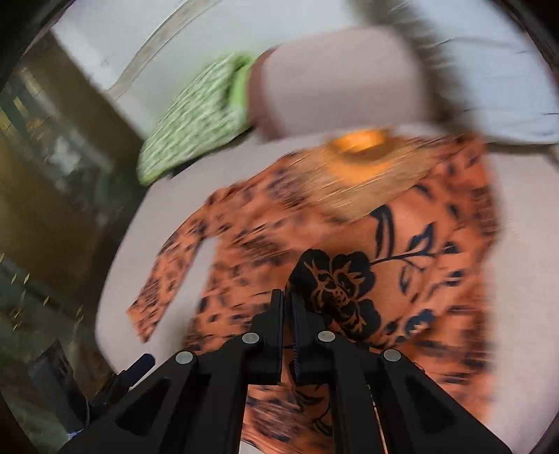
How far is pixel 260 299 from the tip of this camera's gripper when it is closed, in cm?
17.2

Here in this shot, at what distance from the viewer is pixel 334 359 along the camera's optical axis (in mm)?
62

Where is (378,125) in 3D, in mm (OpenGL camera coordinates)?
(223, 261, -411)

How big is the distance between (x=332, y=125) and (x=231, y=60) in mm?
479

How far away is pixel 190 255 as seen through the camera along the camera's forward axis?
1.379ft

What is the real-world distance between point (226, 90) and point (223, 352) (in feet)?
2.355

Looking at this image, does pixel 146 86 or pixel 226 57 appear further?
pixel 146 86

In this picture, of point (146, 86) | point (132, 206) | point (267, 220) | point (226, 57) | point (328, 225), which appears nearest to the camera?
point (328, 225)

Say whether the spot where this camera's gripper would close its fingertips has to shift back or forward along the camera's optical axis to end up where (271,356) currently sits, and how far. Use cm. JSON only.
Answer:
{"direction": "back", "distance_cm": 6.1}

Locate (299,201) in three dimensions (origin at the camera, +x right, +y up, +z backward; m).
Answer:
(0.030, 0.064, -0.366)

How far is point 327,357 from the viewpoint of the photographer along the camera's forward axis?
0.067 m

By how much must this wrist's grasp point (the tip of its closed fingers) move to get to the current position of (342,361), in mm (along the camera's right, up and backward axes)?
(18, -3, 70)

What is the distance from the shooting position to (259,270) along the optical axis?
309 millimetres

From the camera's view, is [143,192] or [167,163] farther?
[143,192]

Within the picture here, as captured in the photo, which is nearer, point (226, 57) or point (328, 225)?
point (328, 225)

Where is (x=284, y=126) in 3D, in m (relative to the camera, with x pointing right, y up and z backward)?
(0.007, 0.295, -0.513)

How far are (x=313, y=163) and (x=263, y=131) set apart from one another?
0.894ft

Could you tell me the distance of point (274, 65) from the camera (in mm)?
437

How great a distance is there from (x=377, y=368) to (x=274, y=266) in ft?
0.849

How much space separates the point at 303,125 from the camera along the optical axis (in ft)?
1.613

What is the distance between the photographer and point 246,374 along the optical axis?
2.42 inches

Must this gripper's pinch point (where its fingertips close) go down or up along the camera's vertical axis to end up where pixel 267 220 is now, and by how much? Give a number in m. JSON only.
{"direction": "up", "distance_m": 0.066}

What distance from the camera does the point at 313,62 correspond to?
15.04 inches

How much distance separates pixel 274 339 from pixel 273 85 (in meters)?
0.573

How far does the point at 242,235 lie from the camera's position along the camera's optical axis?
1.211ft

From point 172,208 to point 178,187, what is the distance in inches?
4.06

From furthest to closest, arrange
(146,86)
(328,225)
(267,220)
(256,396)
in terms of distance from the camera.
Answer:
(146,86), (267,220), (328,225), (256,396)
